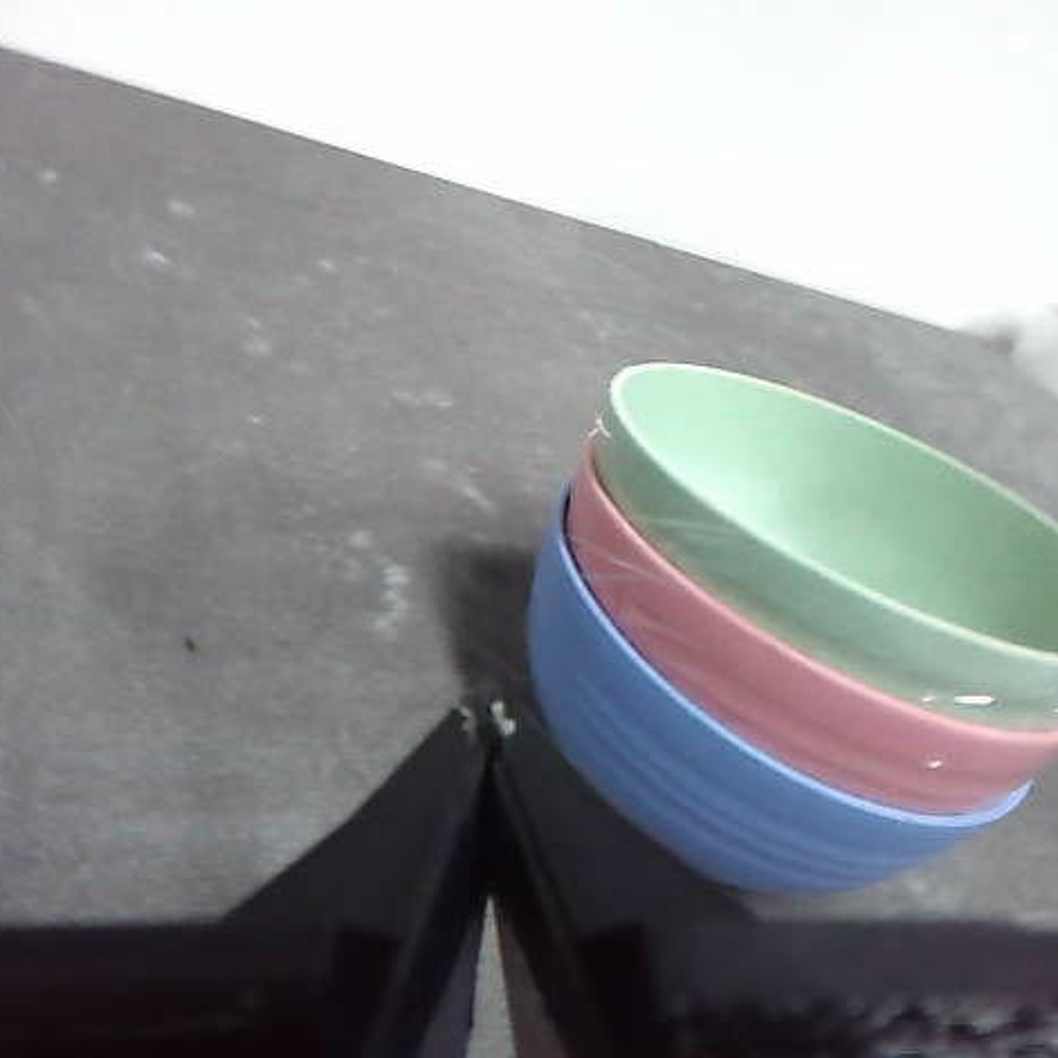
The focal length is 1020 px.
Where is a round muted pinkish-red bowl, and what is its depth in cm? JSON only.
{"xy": [886, 749], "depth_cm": 23.5}
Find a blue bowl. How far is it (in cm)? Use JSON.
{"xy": [742, 816], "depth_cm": 25.9}
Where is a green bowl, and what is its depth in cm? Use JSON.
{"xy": [841, 531], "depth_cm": 35.4}
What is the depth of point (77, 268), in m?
0.452
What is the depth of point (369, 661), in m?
0.321
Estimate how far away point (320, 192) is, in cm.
65.9
